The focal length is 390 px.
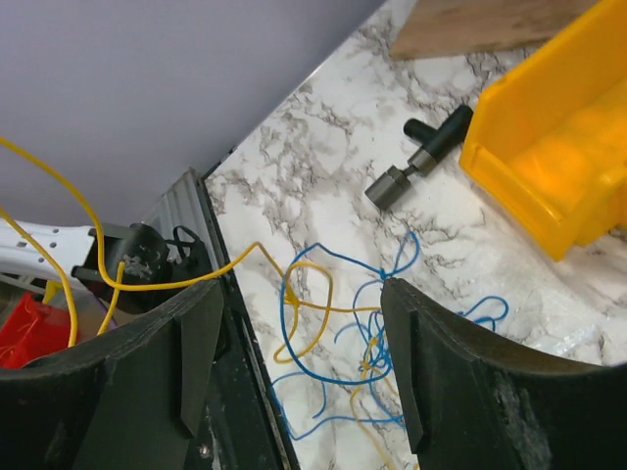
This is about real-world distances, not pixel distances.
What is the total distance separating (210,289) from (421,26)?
0.478m

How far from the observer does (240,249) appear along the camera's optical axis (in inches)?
20.03

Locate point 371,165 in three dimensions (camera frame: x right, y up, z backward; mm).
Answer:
(63, 81, -437)

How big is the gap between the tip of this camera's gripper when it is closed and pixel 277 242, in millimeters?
325

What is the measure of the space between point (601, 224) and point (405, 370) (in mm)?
215

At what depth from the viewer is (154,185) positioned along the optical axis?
0.695 meters

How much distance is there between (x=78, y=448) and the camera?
63mm

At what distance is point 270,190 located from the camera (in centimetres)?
52.8

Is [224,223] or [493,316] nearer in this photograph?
[493,316]

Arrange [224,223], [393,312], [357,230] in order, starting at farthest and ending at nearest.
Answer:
1. [224,223]
2. [357,230]
3. [393,312]

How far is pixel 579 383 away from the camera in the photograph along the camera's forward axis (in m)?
0.042

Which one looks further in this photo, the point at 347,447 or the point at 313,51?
the point at 313,51

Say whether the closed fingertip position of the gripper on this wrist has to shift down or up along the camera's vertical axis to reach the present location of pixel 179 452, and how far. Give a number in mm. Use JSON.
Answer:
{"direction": "down", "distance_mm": 39}

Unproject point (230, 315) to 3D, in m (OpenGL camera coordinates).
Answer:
(-0.102, -0.094, -0.458)

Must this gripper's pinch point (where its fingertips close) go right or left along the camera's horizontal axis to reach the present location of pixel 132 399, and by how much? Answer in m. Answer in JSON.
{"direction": "left", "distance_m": 0.031}

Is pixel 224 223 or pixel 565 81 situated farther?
pixel 224 223

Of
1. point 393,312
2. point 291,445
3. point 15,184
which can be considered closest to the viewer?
point 393,312

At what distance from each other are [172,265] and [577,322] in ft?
1.356

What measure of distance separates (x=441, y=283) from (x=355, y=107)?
28.0 centimetres

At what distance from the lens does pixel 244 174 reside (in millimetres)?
586

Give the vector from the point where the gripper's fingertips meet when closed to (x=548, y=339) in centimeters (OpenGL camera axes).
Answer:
(16.5, -5.0, -11.2)

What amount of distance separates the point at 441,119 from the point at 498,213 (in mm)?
136

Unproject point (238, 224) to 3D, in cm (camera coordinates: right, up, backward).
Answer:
(-10.8, 1.7, -53.5)

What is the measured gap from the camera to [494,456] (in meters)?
0.064

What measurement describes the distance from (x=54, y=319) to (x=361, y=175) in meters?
0.536

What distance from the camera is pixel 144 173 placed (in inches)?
26.60

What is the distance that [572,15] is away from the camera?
356 mm
